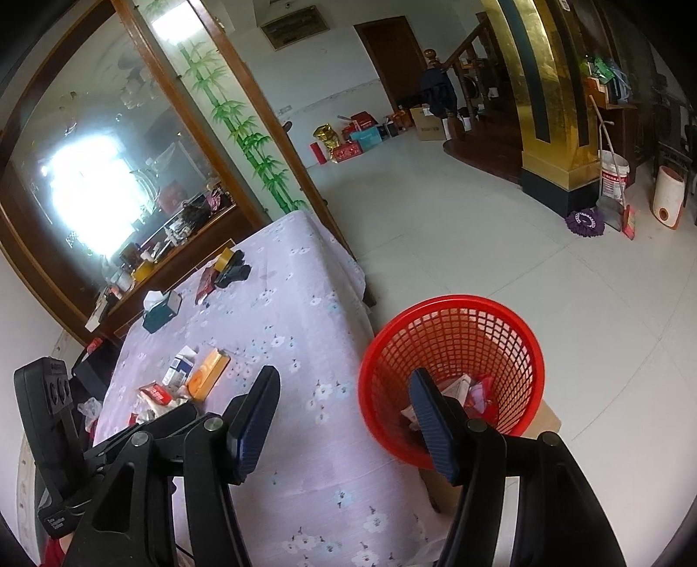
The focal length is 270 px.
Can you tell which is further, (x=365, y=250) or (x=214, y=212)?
(x=365, y=250)

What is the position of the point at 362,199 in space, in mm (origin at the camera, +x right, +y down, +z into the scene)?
(177, -976, 2431)

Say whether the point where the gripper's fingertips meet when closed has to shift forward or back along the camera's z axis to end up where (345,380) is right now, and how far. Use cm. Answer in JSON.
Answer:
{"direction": "forward", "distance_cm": 20.0}

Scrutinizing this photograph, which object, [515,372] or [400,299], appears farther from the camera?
[400,299]

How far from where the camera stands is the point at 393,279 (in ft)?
5.08

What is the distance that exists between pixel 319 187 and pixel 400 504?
11.200 ft

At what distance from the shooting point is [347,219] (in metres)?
2.27

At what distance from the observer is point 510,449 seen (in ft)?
0.20

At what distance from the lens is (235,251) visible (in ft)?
2.66

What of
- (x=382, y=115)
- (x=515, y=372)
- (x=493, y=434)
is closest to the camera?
(x=493, y=434)

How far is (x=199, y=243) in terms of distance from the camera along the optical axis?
963 mm

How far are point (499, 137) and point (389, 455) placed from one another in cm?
271.1

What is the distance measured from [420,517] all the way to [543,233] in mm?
1668

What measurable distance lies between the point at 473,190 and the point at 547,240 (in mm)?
808

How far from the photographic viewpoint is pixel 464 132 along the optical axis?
228.5 cm

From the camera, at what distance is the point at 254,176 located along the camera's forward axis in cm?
101.3

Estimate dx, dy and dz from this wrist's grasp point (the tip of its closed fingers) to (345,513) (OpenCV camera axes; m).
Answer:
(0.000, 0.180, 0.081)

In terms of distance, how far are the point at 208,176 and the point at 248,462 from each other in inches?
56.62

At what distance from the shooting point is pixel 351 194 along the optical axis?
261.4 centimetres

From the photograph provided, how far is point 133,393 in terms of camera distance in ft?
1.80

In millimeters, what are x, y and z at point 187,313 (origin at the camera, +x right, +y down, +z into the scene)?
(-456, 36, 683)

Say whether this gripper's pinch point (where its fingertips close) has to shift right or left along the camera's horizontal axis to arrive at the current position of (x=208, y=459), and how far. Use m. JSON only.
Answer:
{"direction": "left", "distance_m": 0.038}

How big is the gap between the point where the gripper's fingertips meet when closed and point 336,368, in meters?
0.23

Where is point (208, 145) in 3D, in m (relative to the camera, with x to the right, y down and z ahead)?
(-0.500, -0.574, 0.768)

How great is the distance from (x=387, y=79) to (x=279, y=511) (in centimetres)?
499.6

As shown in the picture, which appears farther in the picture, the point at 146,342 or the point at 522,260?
the point at 522,260

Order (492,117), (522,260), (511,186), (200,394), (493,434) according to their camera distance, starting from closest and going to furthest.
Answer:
(493,434) → (200,394) → (522,260) → (511,186) → (492,117)
